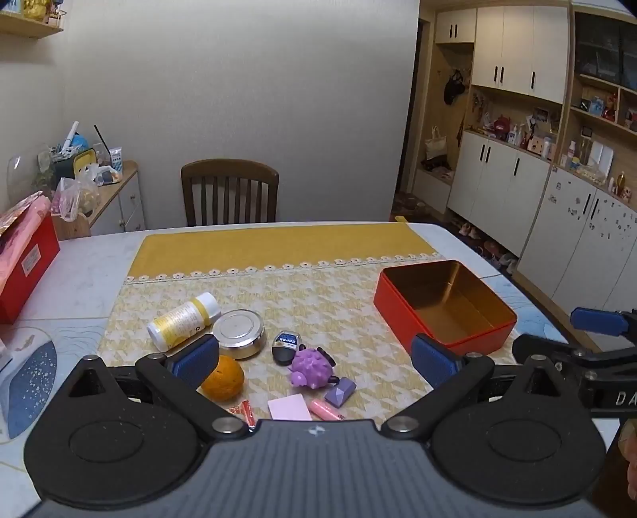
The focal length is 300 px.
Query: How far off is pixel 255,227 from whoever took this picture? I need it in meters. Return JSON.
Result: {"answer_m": 0.70}
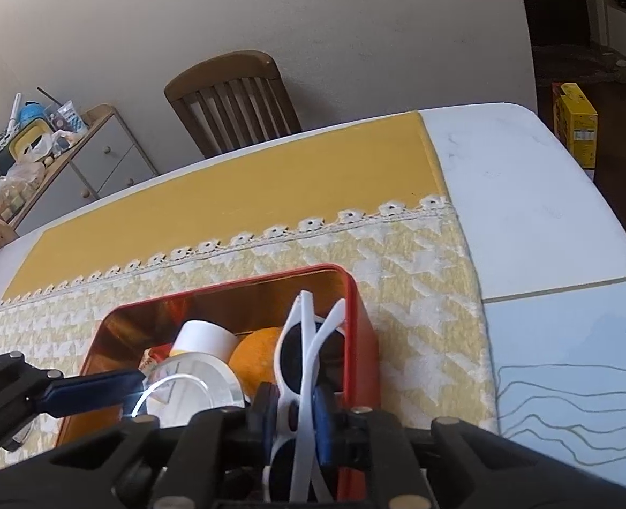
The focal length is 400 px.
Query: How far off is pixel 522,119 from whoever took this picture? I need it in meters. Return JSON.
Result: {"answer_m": 0.37}
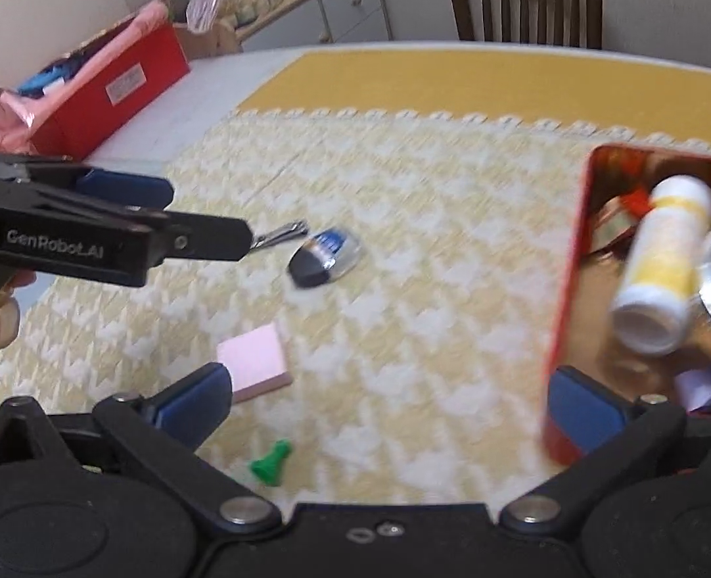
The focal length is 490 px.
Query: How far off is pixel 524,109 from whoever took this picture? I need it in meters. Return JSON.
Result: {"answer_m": 0.43}
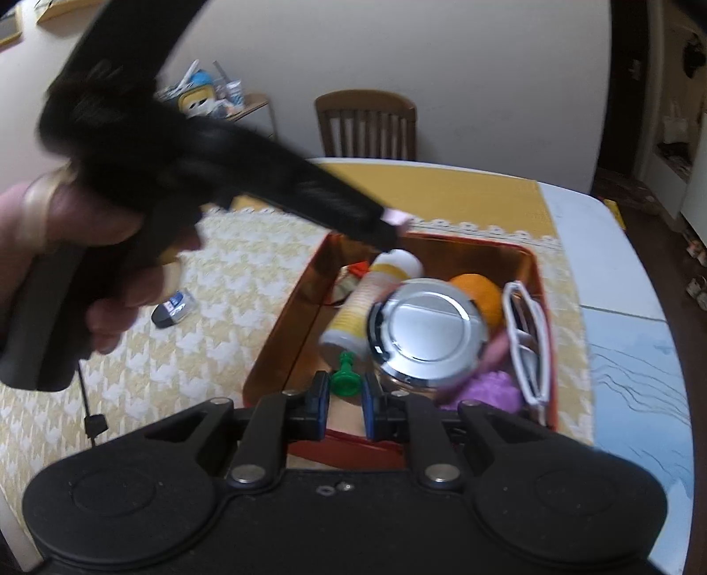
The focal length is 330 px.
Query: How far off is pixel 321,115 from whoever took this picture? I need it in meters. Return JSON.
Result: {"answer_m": 1.10}
